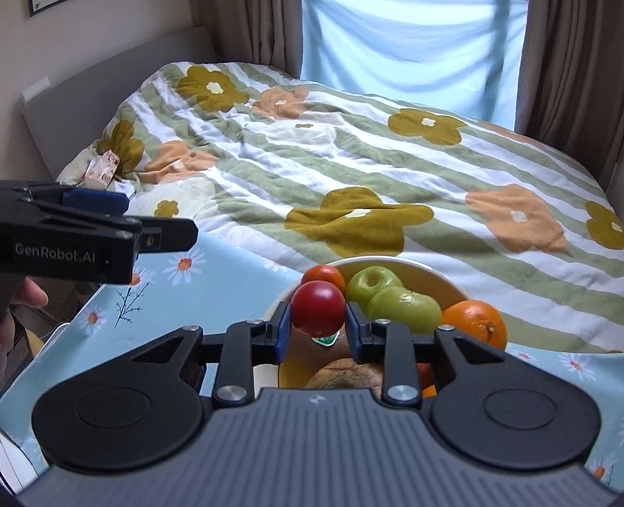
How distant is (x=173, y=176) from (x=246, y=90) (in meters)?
0.610

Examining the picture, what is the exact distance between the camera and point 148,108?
2.954ft

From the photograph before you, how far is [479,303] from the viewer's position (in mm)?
185

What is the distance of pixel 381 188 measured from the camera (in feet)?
2.270

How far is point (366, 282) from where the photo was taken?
0.231 meters

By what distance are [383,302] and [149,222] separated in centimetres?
14.5

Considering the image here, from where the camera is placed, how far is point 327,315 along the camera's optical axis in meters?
0.132

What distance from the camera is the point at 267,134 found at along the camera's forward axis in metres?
0.913

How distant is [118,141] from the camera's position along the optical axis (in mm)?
840

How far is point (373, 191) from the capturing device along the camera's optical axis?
0.685m

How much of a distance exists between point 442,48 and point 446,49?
0.021 m

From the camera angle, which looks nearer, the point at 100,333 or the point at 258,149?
the point at 100,333

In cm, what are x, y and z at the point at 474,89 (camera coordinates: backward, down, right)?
(-109.1, -71.3, 75.4)

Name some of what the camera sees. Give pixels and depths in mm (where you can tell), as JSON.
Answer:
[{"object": "blue daisy cloth", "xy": [218, 281], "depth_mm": 300}, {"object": "small orange", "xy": [324, 275]}, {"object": "larger orange", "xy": [476, 322], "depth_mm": 171}, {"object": "red apple", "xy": [318, 308], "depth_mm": 132}, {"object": "small box", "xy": [102, 172], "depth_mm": 760}]

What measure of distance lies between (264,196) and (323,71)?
3.525ft

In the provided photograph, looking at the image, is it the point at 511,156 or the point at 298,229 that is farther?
the point at 511,156

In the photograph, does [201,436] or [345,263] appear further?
[345,263]

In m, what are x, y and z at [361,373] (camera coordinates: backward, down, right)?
(-0.163, 0.081, 0.028)
